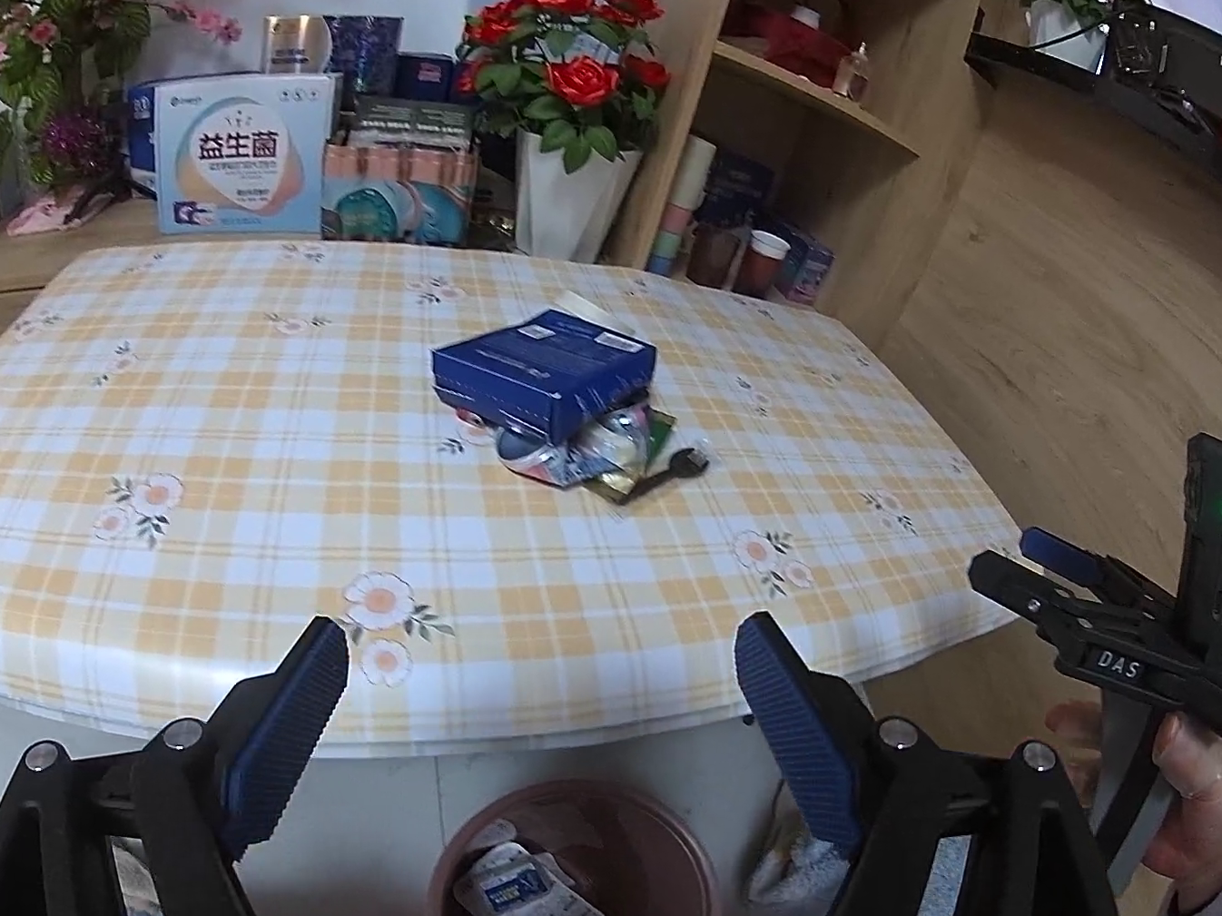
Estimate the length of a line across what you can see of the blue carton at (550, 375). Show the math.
Physical size: about 13.4 cm
Edge pixels: (456, 343), (624, 401)
Size in pixels = sqrt((624 - 456)^2 + (401 - 343)^2) = 178 px
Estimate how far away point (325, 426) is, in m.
0.391
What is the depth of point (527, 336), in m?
0.455
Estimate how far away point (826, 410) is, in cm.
58.7
